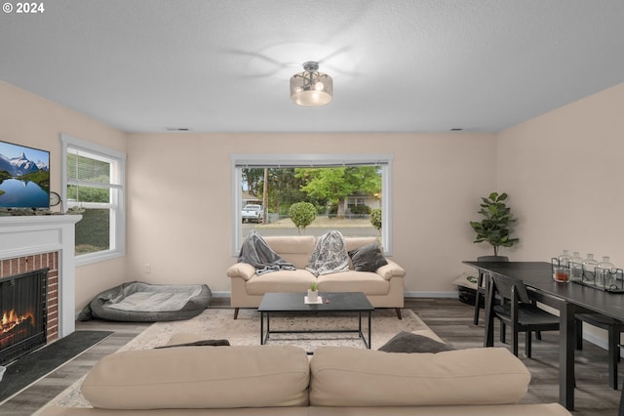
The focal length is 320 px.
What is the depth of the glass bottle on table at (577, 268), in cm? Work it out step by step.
Edges: (576, 251), (576, 281)
Real size ≈ 24.6 cm
Size in the image = 281 - 251 = 30 px
Distance from the camera = focal length × real size / size in the image = 320 × 24.6 / 30 = 262.4 cm
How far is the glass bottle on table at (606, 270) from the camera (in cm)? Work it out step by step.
Edges: (605, 255), (605, 289)
Real size ≈ 25.5 cm
Size in the image = 289 - 255 = 34 px
Distance from the camera = focal length × real size / size in the image = 320 × 25.5 / 34 = 240.0 cm
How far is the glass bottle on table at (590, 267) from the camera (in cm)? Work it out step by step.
Edges: (591, 253), (587, 283)
Real size ≈ 24.5 cm
Size in the image = √((591 - 587)² + (283 - 253)²) = 30 px
Distance from the camera = focal length × real size / size in the image = 320 × 24.5 / 30 = 261.3 cm
